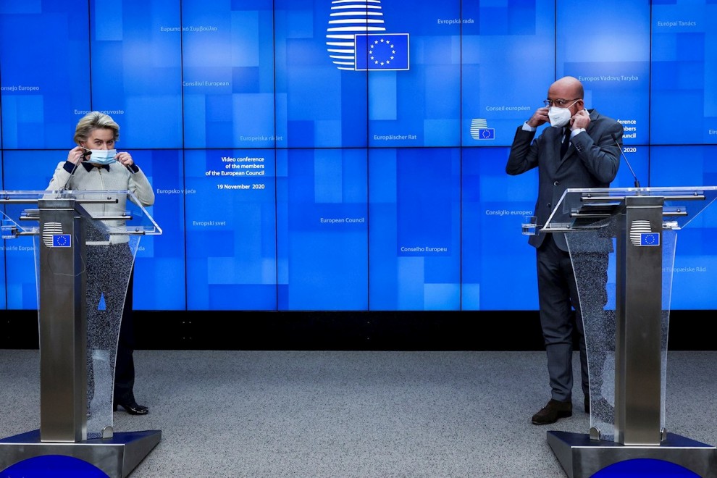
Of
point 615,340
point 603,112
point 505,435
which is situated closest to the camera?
point 615,340

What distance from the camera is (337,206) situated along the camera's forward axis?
15.7 feet

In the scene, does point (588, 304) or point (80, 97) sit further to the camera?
point (80, 97)

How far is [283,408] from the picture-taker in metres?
3.40

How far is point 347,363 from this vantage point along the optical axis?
4410mm

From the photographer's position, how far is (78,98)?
4777mm

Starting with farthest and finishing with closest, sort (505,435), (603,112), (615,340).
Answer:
(603,112)
(505,435)
(615,340)

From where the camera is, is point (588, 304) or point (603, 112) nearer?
point (588, 304)

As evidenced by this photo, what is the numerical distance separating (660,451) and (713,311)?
2814mm

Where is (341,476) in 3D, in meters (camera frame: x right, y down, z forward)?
(-0.07, 0.91, 2.53)

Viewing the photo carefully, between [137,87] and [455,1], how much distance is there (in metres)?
2.37

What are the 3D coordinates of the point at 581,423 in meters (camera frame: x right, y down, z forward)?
(1.06, 0.87, 3.12)

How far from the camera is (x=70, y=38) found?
4754mm

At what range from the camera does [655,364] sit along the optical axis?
230cm

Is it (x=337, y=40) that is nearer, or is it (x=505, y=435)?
(x=505, y=435)

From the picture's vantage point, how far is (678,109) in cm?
463

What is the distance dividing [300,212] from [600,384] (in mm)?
2784

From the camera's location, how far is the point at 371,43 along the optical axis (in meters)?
4.71

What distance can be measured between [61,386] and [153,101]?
2884 millimetres

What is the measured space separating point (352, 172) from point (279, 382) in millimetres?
1630

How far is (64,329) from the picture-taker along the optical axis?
7.73ft

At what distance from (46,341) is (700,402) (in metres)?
3.15

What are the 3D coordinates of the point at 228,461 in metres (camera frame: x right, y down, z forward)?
(-0.53, 0.91, 2.68)
